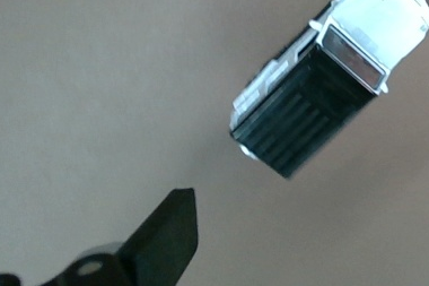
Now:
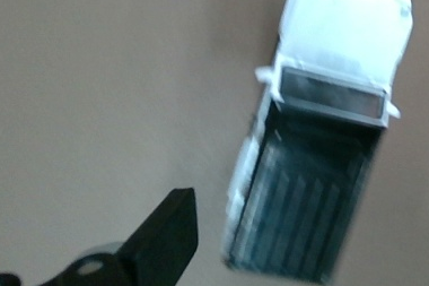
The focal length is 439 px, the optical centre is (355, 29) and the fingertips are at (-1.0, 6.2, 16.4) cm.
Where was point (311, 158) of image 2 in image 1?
[321, 92]
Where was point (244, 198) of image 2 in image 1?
[262, 96]
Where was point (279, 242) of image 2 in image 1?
[271, 136]
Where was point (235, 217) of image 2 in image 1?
[248, 108]
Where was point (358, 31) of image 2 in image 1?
[387, 26]
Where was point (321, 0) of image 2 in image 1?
out of view
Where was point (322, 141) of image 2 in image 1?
[333, 85]
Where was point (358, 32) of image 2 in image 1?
[387, 27]
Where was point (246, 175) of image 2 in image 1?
[272, 83]
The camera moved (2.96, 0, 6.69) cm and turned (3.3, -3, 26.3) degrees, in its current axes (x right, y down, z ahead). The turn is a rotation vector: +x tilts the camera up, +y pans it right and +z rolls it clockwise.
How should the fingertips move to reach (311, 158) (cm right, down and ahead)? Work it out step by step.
In image 1: (321, 92)
Lens distortion: small
With the camera's turn undone = (321, 92) rotated by (-3.3, 3, -26.3) degrees = (380, 121)
Shift in x = 380 - 311 = 69 px
Pixels from centre = 380 - 355 = 25 px
Depth = (focal length * move right - pixels from centre * move ahead) / shift = (439 * 2.96 - 25 * 6.69) / 69 = (1299.44 - 167.25) / 69 = 1132.19 / 69 = 16.4 cm
Right of the camera = (x - centre x) * depth / focal length = (311 - 355) * 16.4 / 439 = -1.6 cm
Down from the camera = (y - centre y) * depth / focal length = (158 - 29) * 16.4 / 439 = 4.8 cm
From the fingertips = (right, down, depth) - fingertips = (-1.6, 4.8, 16.4) - (-1.0, 6.2, 16.4) = (-0.6, -1.4, 0.0) cm
Between the fingers? maybe
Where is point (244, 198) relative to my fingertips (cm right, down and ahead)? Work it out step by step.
In image 1: (262, 96)
Lens distortion: small
With the camera's turn undone = (262, 96) rotated by (-3.3, 3, -26.3) degrees = (329, 150)
Shift in x = 329 - 244 = 85 px
Pixels from centre = 329 - 355 = -26 px
Depth = (focal length * move right - pixels from centre * move ahead) / shift = (439 * 2.96 - (-26) * 6.69) / 85 = (1299.44 - (-173.94)) / 85 = 1473.38 / 85 = 17.3 cm
Right of the camera = (x - centre x) * depth / focal length = (244 - 355) * 17.3 / 439 = -4.4 cm
Down from the camera = (y - centre y) * depth / focal length = (198 - 29) * 17.3 / 439 = 6.7 cm
From the fingertips = (right, down, depth) - fingertips = (-4.4, 6.7, 17.3) - (-1.0, 6.2, 16.4) = (-3.4, 0.5, 0.9) cm
Between the fingers? maybe
